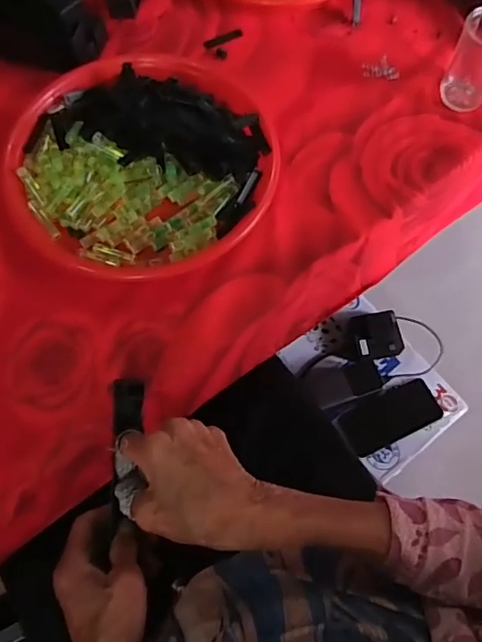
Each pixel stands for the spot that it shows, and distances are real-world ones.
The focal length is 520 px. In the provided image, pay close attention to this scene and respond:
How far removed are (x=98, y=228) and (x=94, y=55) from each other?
21.7 centimetres

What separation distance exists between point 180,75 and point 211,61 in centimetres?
4.8

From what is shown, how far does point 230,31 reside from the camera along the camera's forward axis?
1.973 ft

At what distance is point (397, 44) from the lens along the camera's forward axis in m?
0.589

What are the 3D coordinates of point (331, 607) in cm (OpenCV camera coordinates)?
(6.4, 20.1, 35.6)

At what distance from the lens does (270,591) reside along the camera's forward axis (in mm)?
375

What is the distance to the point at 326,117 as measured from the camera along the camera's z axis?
54.5 centimetres

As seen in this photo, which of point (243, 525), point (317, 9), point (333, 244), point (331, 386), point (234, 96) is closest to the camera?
point (243, 525)

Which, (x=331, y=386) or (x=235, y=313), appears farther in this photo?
(x=331, y=386)

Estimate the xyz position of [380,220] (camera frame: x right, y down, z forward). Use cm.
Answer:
(13.5, -9.7, 50.1)

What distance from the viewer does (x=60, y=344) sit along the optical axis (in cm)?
45.0

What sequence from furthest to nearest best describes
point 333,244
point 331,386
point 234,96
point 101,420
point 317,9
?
point 331,386 → point 317,9 → point 234,96 → point 333,244 → point 101,420

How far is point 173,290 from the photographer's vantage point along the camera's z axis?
0.464 m

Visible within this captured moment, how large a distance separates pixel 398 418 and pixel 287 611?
52.3 centimetres

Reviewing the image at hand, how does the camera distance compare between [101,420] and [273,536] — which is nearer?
[273,536]

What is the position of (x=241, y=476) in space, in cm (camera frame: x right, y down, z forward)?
(0.1, 10.9, 35.7)

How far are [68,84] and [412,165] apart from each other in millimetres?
358

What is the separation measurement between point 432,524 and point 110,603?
22.9cm

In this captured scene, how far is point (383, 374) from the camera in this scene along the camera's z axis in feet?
2.810

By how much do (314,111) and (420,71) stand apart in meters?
0.132

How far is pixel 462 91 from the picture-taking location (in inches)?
21.83

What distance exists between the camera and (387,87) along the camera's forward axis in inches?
22.12

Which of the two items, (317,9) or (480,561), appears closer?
(480,561)
